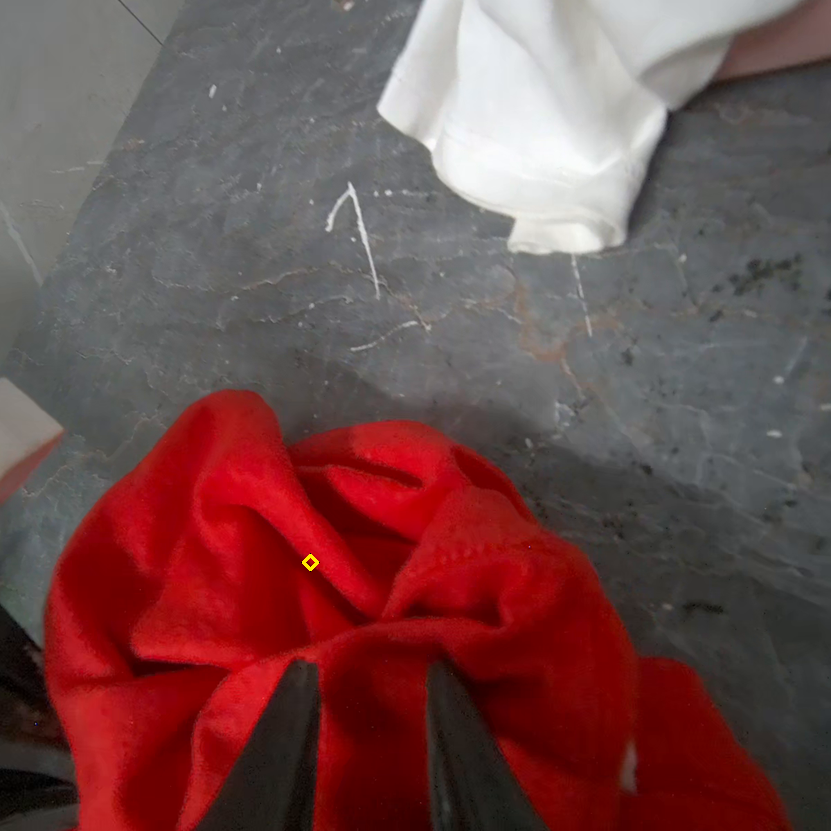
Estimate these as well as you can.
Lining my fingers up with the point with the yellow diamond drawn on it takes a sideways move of 1.7 centimetres left.
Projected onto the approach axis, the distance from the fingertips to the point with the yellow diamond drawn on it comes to 4.0 centimetres.
